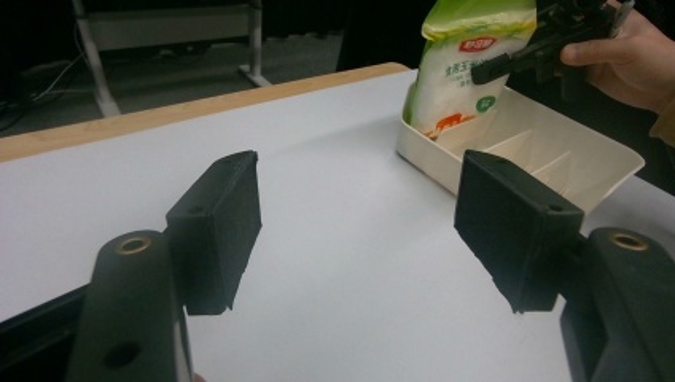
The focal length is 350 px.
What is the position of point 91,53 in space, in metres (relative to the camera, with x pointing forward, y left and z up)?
(1.376, 0.989, 0.555)

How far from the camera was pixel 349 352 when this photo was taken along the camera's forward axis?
25.2cm

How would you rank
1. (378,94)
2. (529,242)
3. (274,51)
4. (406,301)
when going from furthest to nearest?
1. (274,51)
2. (378,94)
3. (406,301)
4. (529,242)

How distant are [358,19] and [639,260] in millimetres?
1559

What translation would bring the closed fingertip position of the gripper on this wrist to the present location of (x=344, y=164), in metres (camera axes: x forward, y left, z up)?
(0.314, -0.004, 0.028)

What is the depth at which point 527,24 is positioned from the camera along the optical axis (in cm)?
36.5

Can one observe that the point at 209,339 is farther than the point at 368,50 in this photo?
No

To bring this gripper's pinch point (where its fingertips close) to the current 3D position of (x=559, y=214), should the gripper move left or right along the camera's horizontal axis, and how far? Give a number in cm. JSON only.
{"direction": "right", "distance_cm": 4.3}

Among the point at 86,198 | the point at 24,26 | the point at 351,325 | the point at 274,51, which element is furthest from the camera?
the point at 274,51

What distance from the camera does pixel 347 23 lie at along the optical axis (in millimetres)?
1488

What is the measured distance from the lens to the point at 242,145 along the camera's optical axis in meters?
0.42

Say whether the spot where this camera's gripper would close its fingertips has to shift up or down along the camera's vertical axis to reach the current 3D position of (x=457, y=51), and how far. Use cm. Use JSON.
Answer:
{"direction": "up", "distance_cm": 14.6}

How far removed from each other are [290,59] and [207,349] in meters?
2.25

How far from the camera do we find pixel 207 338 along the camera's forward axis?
24.2cm

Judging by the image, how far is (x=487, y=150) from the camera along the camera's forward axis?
15.01 inches

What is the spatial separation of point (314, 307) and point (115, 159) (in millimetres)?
265

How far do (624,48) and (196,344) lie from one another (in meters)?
0.46

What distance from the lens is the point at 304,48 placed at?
96.72 inches

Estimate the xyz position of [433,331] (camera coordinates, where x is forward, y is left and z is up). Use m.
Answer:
(0.275, -0.077, -0.113)

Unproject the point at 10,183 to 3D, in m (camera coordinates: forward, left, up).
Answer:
(0.315, 0.300, 0.007)

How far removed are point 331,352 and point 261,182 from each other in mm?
194

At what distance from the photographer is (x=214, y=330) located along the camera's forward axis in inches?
9.73

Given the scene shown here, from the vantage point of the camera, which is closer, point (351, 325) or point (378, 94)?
point (351, 325)

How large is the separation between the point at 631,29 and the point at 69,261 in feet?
1.81

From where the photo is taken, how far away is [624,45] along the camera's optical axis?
1.094 feet

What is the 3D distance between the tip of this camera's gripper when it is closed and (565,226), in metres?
0.06

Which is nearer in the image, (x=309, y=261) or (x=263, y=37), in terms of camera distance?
(x=309, y=261)
